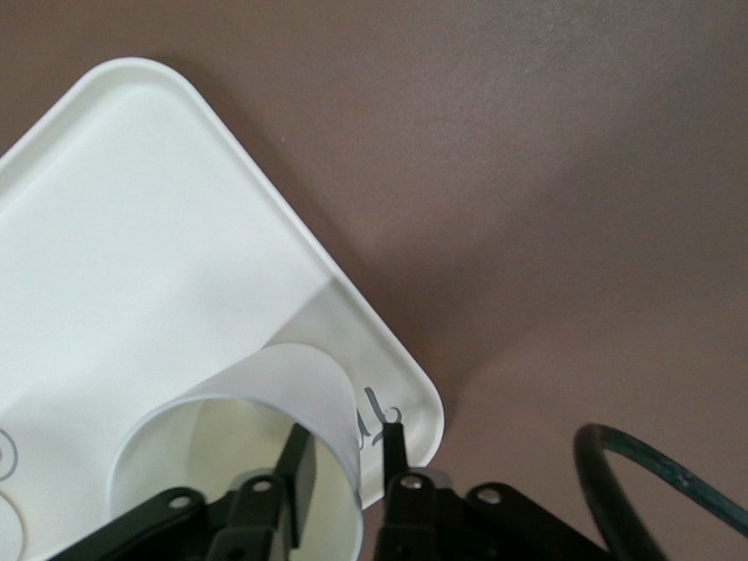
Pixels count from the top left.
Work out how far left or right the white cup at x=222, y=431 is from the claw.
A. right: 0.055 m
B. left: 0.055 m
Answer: B
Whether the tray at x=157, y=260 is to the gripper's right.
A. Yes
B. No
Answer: B
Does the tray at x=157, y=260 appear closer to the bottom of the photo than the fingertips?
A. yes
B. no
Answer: B
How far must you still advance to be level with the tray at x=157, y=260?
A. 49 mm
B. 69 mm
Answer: A
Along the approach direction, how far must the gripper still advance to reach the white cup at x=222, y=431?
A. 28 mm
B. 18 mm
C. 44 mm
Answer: A
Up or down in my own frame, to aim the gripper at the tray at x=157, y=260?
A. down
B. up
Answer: B
